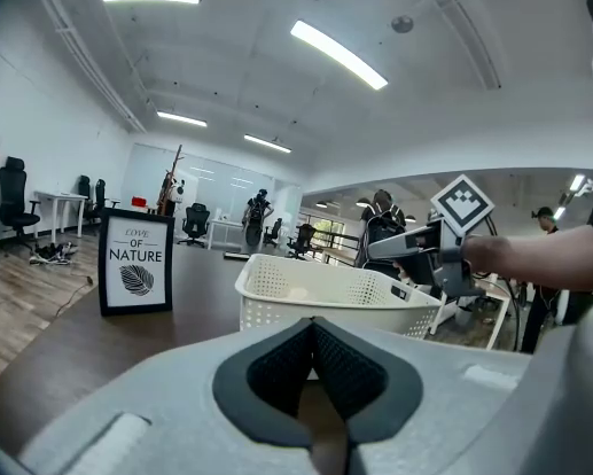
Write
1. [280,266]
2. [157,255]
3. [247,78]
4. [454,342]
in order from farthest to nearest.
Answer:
1. [247,78]
2. [454,342]
3. [280,266]
4. [157,255]

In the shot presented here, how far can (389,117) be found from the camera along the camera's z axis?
2665 millimetres

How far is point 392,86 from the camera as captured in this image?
80.18 inches

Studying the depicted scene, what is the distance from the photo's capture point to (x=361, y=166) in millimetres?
3410

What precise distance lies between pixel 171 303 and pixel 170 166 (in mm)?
5157

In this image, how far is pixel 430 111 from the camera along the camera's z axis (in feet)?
6.296

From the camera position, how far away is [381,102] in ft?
8.196

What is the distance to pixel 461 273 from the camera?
17.3cm

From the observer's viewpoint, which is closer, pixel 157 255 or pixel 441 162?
pixel 157 255

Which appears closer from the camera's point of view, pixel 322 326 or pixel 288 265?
pixel 322 326

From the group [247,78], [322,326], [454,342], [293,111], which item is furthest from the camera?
[293,111]

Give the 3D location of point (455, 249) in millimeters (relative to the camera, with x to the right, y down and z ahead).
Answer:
(201, 17, 168)

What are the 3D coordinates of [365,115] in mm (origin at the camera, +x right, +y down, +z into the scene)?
(1399, -2577, 2999)

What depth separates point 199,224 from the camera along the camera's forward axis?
3.663 m

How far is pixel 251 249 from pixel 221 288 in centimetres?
315.4

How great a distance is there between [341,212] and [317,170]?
1.520 metres

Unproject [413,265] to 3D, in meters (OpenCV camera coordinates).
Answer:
(0.189, 0.047, 0.245)

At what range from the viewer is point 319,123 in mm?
3741

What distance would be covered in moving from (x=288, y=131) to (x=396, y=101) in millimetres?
2920

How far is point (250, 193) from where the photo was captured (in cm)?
487.6

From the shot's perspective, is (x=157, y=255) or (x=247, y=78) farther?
(x=247, y=78)

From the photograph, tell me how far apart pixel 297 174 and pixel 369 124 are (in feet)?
8.781

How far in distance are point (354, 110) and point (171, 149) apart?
15.416ft
